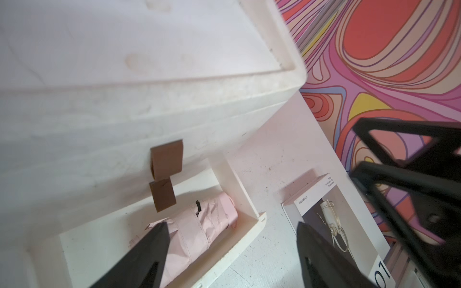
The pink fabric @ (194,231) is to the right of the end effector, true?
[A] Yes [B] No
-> [B]
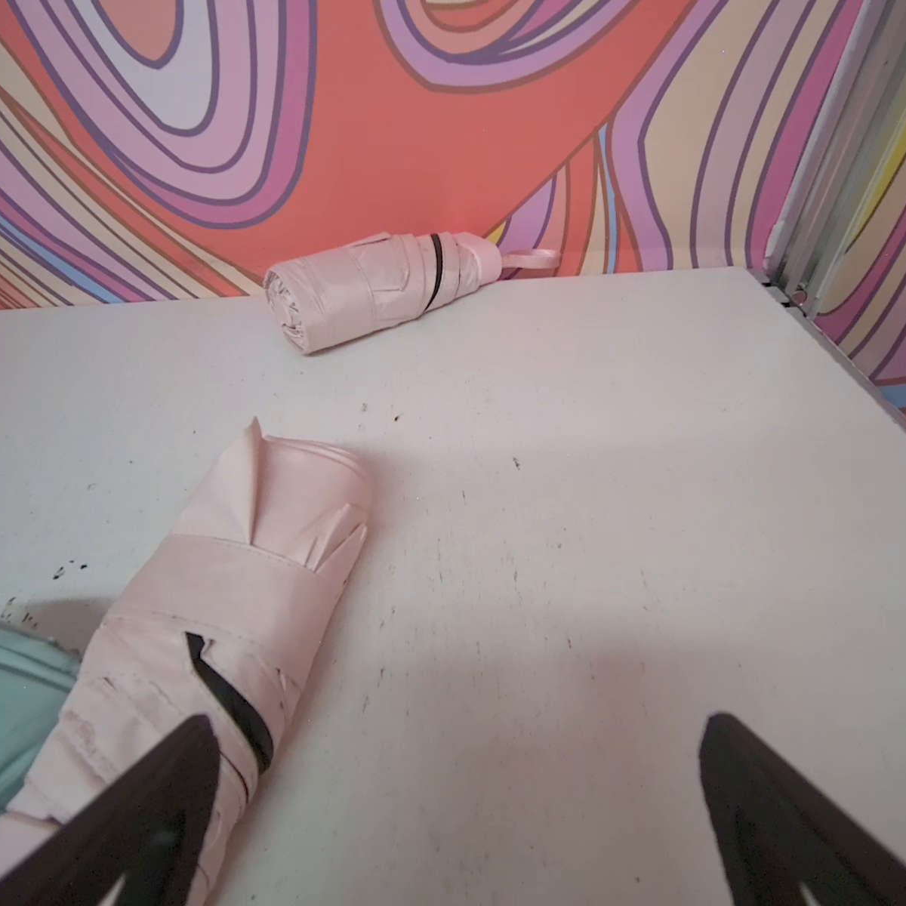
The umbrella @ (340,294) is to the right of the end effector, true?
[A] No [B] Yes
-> [A]
